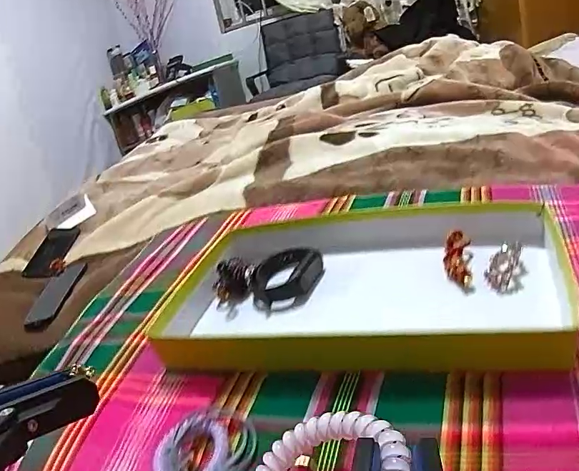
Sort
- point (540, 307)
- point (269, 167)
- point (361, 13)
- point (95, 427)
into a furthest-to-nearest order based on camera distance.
point (361, 13) > point (269, 167) > point (95, 427) > point (540, 307)

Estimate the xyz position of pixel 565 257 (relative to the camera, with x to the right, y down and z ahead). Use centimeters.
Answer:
(17.0, 0.7, 23.7)

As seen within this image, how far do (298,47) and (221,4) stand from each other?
0.653m

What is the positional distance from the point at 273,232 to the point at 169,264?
0.145 metres

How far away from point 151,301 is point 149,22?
275.8cm

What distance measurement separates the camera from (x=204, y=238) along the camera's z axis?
514mm

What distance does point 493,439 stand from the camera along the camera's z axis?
17.7cm

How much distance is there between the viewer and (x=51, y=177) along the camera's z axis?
6.442 ft

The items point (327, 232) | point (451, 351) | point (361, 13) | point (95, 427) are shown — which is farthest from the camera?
point (361, 13)

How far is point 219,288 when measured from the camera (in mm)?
364

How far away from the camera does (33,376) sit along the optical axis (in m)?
0.376

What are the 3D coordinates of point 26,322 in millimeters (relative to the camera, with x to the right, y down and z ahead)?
(-446, 110, 632)

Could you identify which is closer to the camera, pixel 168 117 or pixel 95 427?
pixel 95 427

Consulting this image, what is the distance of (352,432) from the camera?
13.0cm

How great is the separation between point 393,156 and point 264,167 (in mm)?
272

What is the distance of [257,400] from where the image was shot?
0.835 feet

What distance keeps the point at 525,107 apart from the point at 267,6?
214.6cm

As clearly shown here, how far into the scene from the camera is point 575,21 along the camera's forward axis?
1516 mm

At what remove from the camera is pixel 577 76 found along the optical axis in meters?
0.999

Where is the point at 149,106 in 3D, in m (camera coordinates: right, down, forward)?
(-0.891, -0.826, 2.576)

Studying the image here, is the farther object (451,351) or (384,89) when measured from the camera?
(384,89)

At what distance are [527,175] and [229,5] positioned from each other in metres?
2.587

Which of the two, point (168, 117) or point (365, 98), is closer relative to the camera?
point (365, 98)
